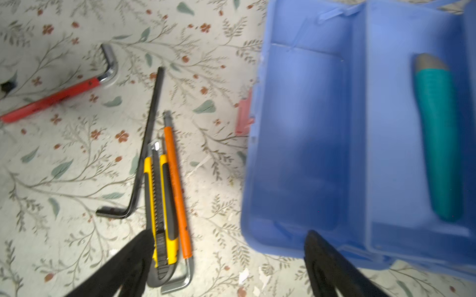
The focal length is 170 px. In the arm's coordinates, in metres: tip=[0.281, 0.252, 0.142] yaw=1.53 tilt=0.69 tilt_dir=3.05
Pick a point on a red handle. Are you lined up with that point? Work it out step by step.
Red handle: at (75, 90)
Where the gripper would land if lowered straight down: (223, 208)
Gap right in the picture ~ -0.205 m
Gap up in the picture ~ 0.148 m
Picture right, in the arm's axes = (cos(yaw), sin(yaw)) = (cos(1.53), sin(1.53)) = (0.041, 0.999)
Picture up, in the arm's axes = (-sin(yaw), cos(yaw)) = (-0.999, 0.041)
Move = gap right * picture right + gap up * picture up = -0.205 * (0.041, 0.999) + 0.148 * (-0.999, 0.041) = (-0.156, -0.199) m
Target = tip + move = (0.281, 0.252) + (-0.156, -0.199) = (0.125, 0.053) m
Distance to move = sqrt((-0.156)**2 + (-0.199)**2) = 0.253 m
Lined up (within 0.02 m)? 0.253 >= 0.02, so no
